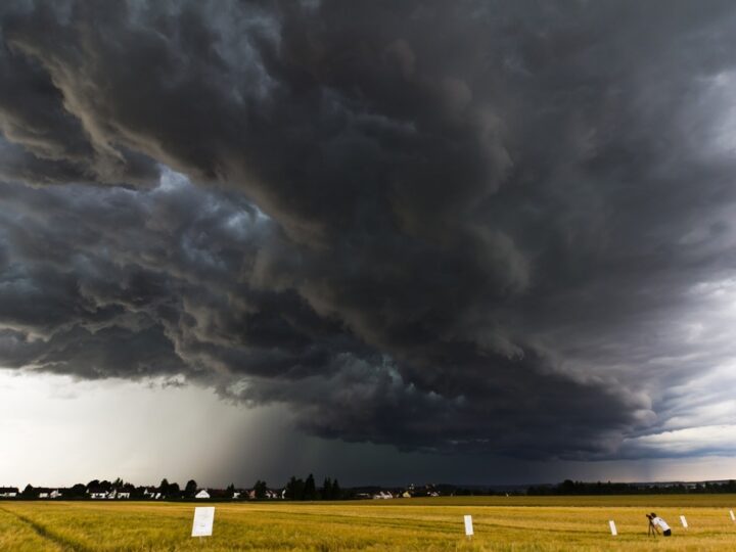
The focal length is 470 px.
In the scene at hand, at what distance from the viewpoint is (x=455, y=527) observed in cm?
3934

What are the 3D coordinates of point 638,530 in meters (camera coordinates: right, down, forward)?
(21.51, 20.21, 37.25)

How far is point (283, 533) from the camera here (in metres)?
31.7

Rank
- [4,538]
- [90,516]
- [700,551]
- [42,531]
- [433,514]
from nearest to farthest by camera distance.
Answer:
[700,551] → [4,538] → [42,531] → [90,516] → [433,514]

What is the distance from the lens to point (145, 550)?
20688 mm

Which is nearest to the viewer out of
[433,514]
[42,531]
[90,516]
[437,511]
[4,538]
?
[4,538]

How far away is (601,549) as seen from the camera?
21.5 metres

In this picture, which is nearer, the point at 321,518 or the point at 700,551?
the point at 700,551

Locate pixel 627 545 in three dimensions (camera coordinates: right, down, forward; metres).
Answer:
(13.23, 13.76, 23.91)

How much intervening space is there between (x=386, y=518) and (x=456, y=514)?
18316 millimetres

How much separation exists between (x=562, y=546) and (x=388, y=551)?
869 cm

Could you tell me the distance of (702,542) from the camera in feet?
83.6

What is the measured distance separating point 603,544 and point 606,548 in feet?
10.4

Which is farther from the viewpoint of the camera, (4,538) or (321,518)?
(321,518)

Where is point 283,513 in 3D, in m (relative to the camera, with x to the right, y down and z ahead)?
(-11.77, 33.16, 65.31)

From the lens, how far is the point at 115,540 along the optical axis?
82.9 ft

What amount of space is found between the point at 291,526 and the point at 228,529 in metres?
5.16

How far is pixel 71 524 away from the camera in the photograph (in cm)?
3625

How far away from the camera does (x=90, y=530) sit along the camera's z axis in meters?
31.7

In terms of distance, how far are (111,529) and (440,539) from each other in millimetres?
22503

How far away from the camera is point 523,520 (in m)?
50.0

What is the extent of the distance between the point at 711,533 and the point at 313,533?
93.9 feet
